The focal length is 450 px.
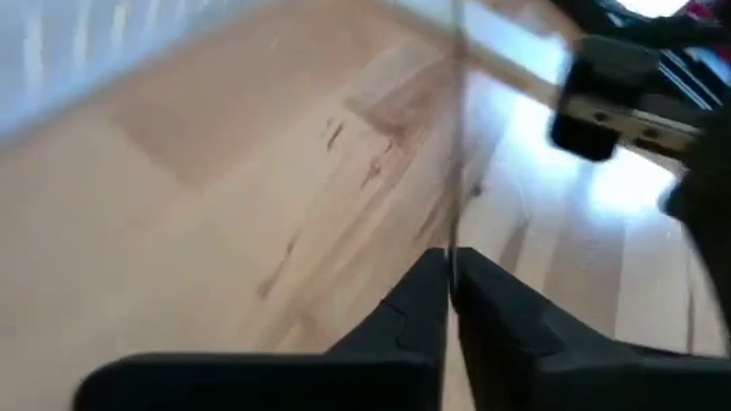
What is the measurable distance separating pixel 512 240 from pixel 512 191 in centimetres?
3.2

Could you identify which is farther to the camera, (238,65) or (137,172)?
(238,65)

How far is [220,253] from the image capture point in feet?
0.474

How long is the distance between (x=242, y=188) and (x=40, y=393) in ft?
0.255

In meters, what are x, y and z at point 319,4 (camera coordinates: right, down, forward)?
(-0.024, -0.106, 0.235)

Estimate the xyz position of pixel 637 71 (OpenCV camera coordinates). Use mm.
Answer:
(118, -58, 183)

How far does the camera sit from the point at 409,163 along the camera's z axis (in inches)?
8.09

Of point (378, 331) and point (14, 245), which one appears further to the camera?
point (14, 245)

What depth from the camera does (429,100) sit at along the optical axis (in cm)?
23.9

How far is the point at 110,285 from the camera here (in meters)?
0.127

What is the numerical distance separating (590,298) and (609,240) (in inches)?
2.10

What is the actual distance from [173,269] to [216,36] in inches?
4.12

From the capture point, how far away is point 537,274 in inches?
8.18

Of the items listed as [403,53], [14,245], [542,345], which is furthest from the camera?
[403,53]

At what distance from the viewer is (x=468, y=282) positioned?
8.2cm

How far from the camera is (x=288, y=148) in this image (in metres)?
0.178

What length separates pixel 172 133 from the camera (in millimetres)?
158

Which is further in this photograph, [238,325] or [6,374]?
[238,325]

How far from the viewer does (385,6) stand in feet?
0.872

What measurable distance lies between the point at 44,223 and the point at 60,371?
40mm

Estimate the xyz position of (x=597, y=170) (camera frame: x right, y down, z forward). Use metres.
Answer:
(0.155, -0.023, 0.287)

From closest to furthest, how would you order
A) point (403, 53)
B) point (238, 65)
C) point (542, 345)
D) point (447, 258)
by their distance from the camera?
1. point (542, 345)
2. point (447, 258)
3. point (238, 65)
4. point (403, 53)

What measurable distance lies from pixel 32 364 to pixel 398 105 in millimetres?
170
